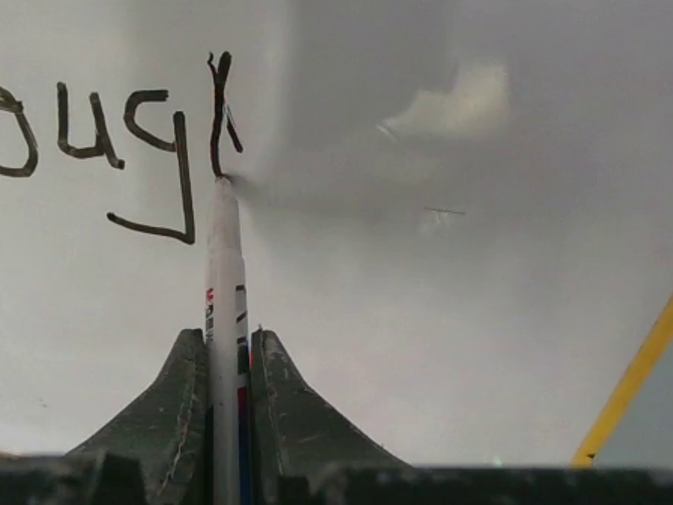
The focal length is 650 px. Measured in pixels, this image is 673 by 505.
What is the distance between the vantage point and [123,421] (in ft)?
0.286

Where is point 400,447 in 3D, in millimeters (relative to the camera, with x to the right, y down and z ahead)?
(23, 72, 243)

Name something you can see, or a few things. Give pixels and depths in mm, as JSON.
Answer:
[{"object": "slim white pen", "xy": [223, 260], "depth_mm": 152}, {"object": "whiteboard", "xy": [494, 251], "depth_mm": 184}]

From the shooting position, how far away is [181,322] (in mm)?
214

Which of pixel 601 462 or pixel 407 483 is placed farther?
pixel 601 462

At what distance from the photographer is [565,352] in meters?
0.205

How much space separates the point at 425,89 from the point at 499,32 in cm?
2.0

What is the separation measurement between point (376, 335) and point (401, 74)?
3.41 inches

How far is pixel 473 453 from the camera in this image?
0.240 meters

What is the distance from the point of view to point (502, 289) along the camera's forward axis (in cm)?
19.3

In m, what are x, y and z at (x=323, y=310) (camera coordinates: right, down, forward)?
(-0.005, 0.018, 0.205)

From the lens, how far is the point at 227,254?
0.154m

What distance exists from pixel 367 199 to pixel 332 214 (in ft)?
0.035

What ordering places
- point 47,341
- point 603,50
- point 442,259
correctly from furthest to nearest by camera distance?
point 47,341, point 442,259, point 603,50

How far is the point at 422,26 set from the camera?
0.148 m

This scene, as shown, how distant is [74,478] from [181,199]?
0.511ft

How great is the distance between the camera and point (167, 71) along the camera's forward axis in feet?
0.519

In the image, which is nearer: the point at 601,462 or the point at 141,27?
the point at 141,27
